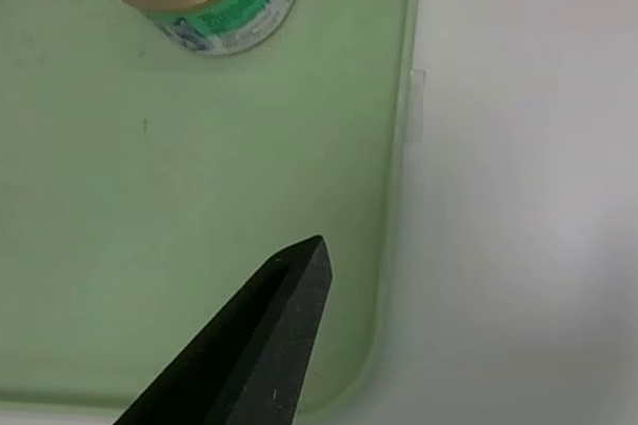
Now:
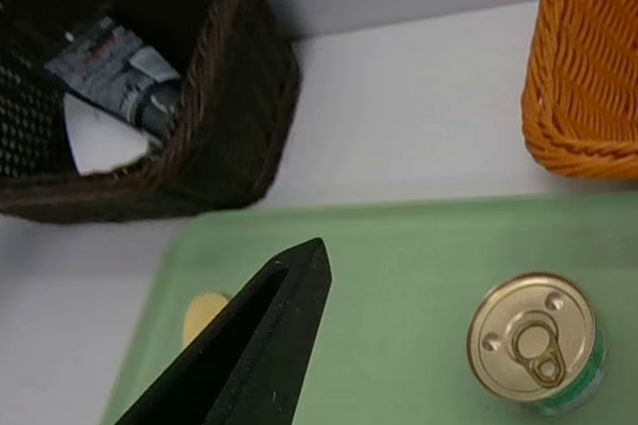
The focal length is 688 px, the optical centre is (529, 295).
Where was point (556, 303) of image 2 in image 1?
out of view
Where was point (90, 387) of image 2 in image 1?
out of view
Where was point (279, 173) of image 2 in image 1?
out of view
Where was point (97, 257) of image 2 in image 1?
out of view
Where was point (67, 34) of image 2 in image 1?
out of view
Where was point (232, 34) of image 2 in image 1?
out of view
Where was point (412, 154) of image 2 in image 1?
out of view
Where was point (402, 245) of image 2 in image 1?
out of view
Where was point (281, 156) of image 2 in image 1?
out of view
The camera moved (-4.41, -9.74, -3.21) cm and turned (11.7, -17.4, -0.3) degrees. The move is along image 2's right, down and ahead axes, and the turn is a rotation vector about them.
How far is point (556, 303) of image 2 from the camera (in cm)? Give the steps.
Match in image 1: out of view, so can't triangulate
Depth ≈ 33.5 cm
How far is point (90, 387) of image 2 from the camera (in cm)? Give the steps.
Match in image 1: out of view, so can't triangulate
Depth ≈ 47.5 cm
